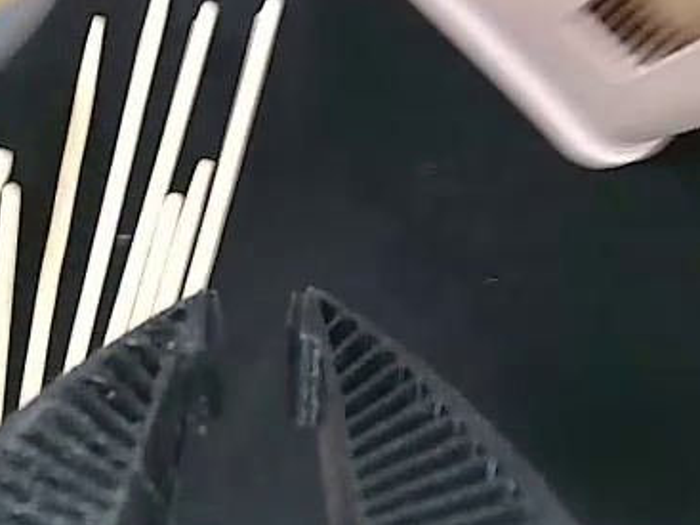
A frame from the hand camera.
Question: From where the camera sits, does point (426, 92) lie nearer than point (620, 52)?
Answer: no

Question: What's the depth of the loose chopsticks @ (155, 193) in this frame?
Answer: roughly 26.6 cm

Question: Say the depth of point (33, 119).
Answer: roughly 26.2 cm

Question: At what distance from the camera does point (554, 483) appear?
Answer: roughly 28.2 cm

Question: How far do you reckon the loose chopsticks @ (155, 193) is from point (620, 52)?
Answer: roughly 14.0 cm

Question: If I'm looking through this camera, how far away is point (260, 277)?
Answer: roughly 27.1 cm

